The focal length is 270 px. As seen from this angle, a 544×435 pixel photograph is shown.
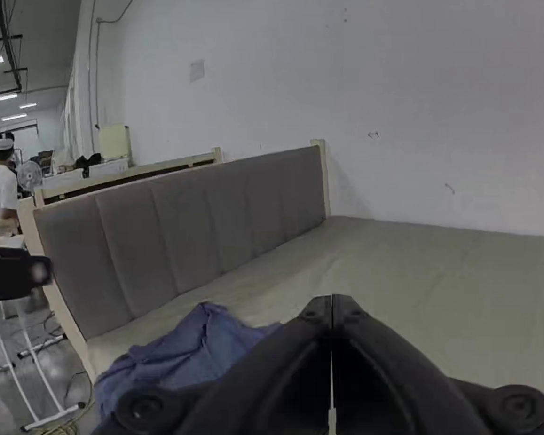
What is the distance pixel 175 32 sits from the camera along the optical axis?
6.375 ft

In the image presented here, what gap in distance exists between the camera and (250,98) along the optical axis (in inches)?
58.99

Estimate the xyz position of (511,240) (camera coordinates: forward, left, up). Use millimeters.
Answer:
(684, -837, -110)

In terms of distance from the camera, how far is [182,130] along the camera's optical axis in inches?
85.31

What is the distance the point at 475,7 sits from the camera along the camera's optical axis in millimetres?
559

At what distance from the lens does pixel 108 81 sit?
3.64 metres

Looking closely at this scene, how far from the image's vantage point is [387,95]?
3.111 feet

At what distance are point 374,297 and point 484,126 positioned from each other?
0.74 metres

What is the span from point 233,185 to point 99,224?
443mm

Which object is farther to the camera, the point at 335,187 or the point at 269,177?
the point at 335,187

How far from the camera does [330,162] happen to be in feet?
4.11

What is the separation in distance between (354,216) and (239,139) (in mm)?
897

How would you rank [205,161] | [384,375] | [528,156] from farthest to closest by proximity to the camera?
[205,161] > [528,156] > [384,375]

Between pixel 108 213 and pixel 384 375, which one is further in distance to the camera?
pixel 108 213

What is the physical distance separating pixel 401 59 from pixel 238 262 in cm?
101.0

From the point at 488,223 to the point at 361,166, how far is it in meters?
0.61

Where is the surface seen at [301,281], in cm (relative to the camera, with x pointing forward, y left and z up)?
(78.4, -8.2, -19.2)

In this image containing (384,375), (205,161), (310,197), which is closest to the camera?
(384,375)

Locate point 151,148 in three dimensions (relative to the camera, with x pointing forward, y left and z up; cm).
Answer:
(276.3, 136.9, 72.2)

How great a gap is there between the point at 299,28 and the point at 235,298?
1.26m

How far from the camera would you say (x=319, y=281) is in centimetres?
76.3

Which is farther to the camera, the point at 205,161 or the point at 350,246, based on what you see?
the point at 205,161

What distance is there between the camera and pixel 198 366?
49.5 centimetres
